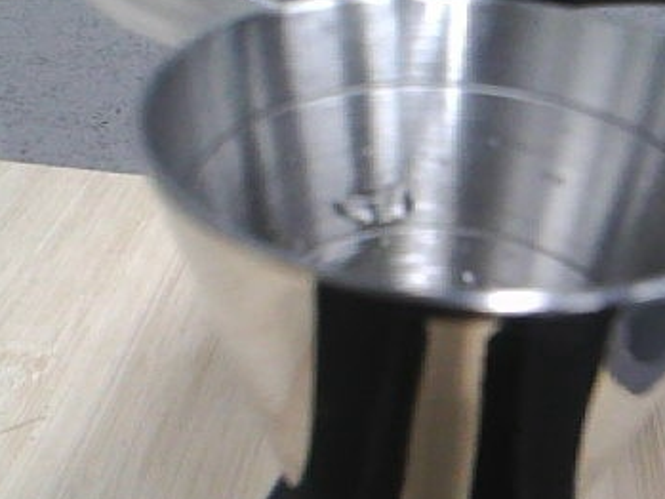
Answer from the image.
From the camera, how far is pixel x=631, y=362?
2.5 inches

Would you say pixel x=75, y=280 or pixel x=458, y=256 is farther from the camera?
Pixel x=75, y=280

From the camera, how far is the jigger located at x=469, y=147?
4.3 inches

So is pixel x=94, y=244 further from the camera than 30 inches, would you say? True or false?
False

